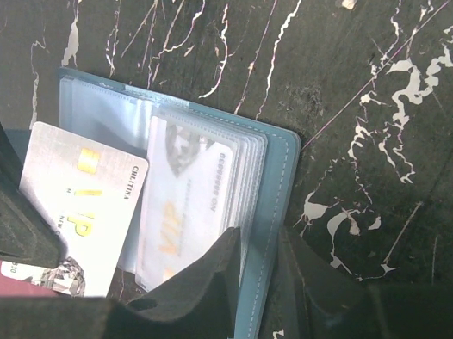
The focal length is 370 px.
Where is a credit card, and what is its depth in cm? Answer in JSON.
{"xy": [82, 180], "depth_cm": 17.5}
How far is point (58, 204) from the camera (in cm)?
17.8
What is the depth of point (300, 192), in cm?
14.6
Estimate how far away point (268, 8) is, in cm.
14.0
